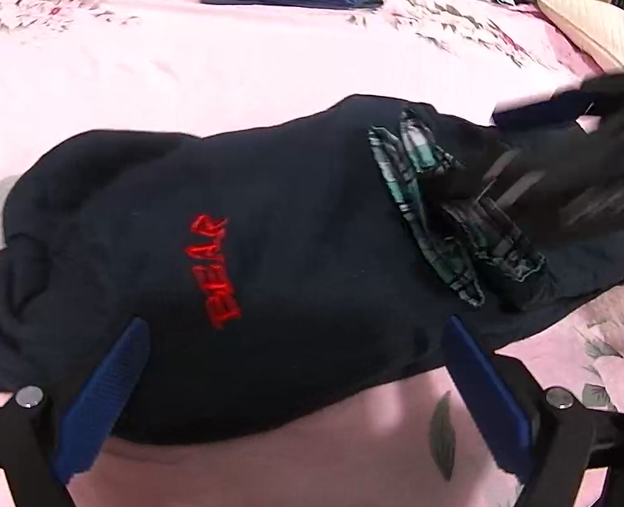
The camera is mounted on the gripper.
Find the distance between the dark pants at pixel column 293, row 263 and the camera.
I'd estimate 16.1 centimeters.

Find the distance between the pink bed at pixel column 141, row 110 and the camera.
I'd estimate 24.7 centimeters.

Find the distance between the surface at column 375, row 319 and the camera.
I'd estimate 15.8 centimeters.

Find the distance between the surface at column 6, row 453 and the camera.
I'd estimate 4.9 centimeters.

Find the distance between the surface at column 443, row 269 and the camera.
I'd estimate 17.7 centimeters.

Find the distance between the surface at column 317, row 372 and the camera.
I'd estimate 14.2 centimeters.

